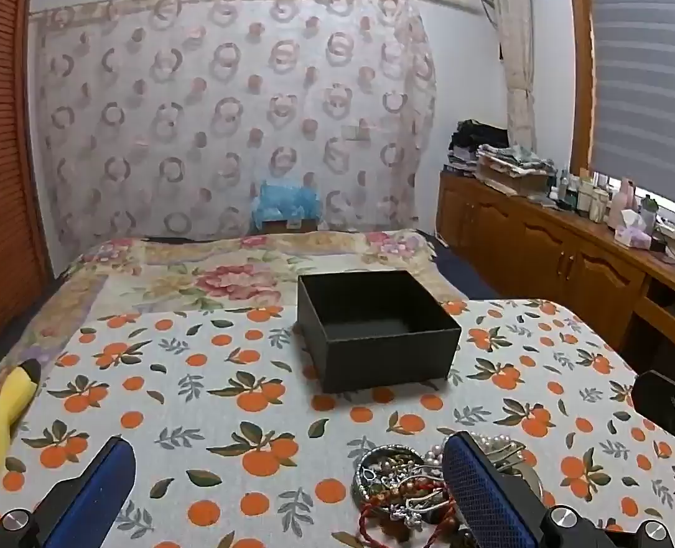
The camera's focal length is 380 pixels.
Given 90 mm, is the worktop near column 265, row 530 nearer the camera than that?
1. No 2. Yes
1
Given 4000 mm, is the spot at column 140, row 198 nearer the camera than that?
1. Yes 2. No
1
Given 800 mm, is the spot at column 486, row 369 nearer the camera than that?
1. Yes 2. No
1
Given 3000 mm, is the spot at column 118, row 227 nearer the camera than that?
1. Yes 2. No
1
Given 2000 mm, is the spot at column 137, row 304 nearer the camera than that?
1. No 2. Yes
2
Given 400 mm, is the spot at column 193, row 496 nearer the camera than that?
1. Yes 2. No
1
